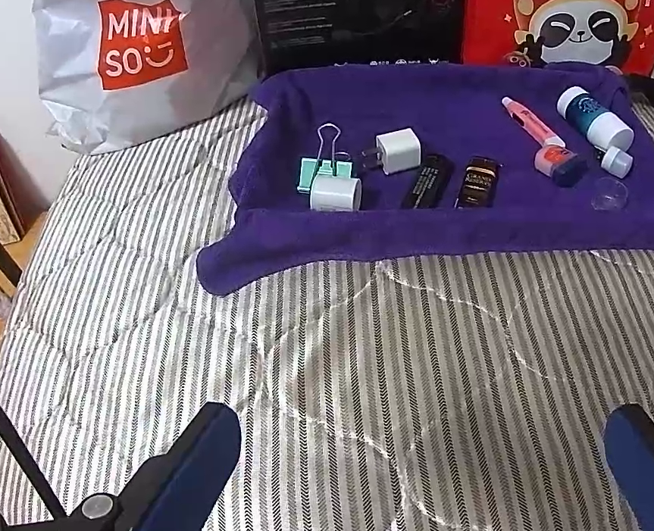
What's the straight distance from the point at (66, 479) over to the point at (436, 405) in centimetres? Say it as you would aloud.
Twenty-four centimetres
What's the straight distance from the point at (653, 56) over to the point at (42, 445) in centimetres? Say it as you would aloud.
Sixty-nine centimetres
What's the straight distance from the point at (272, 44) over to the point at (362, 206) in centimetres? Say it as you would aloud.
Twenty-two centimetres
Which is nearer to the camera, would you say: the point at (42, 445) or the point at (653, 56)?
The point at (42, 445)
